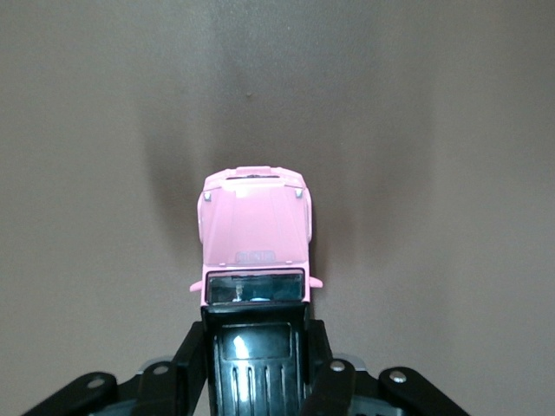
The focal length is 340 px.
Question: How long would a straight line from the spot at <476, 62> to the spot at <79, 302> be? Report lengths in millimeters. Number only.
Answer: 231

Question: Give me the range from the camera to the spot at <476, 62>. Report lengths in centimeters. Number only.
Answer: 15.4

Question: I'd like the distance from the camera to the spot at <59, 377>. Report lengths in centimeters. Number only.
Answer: 18.6

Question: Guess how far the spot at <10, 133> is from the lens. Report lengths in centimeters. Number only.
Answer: 16.0

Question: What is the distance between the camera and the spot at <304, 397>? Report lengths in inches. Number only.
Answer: 5.2

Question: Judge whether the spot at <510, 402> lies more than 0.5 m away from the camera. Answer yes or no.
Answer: no

